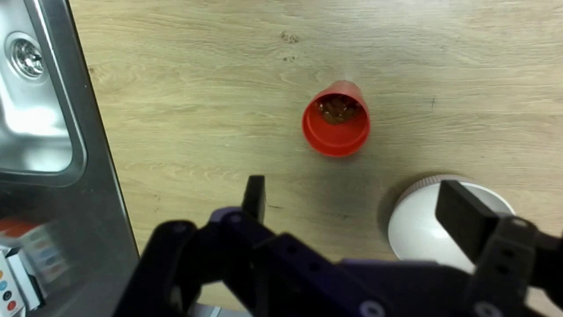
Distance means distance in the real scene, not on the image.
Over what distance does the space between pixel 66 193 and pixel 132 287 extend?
27.57 inches

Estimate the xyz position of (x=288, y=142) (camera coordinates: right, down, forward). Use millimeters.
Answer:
(7, -26, 494)

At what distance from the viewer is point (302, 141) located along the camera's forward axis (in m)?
0.487

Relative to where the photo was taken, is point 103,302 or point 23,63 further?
point 103,302

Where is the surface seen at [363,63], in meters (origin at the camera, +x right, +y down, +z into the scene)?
(0.103, -0.126, 0.423)

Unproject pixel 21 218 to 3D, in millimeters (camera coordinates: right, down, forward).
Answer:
(-585, 132, 720)

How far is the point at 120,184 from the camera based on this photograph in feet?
1.984

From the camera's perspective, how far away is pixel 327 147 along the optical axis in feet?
1.299

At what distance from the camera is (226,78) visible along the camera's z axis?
476 mm

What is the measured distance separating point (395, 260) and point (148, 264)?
512 mm

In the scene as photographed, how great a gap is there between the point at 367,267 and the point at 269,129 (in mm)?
407

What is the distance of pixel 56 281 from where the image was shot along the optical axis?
2.594 ft

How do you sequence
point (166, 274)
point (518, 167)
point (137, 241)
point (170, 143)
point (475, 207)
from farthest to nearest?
point (137, 241), point (170, 143), point (518, 167), point (475, 207), point (166, 274)

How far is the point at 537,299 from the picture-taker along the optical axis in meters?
0.504

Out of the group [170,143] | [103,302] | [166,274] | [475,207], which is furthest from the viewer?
[103,302]

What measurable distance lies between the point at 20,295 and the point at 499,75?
3.486 ft

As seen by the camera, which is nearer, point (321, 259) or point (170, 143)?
point (321, 259)

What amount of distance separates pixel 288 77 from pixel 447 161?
0.818 ft

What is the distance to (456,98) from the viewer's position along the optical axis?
0.412m

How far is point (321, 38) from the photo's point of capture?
42.1 centimetres

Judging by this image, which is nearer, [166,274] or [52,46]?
[166,274]

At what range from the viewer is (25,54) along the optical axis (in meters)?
0.553

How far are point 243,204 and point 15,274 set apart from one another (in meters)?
0.923
